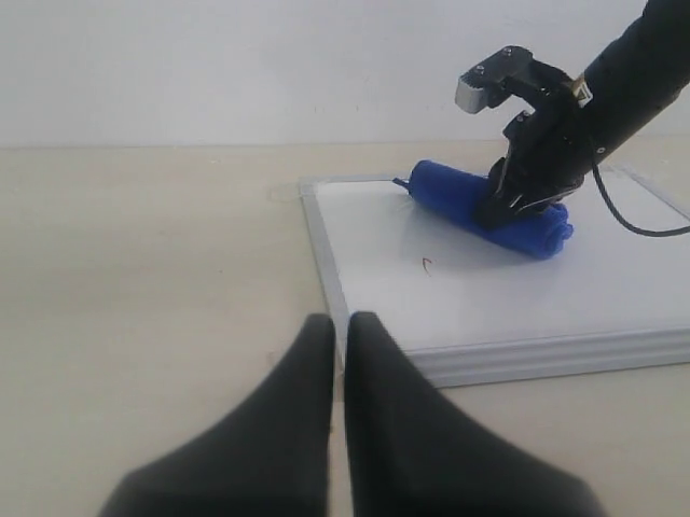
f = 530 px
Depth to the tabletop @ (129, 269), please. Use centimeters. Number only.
45.0
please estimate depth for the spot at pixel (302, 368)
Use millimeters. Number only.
90
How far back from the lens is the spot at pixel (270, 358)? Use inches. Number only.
14.7
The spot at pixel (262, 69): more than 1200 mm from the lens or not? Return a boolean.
False
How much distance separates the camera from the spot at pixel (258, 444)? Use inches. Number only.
2.6
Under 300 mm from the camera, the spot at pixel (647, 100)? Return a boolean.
False
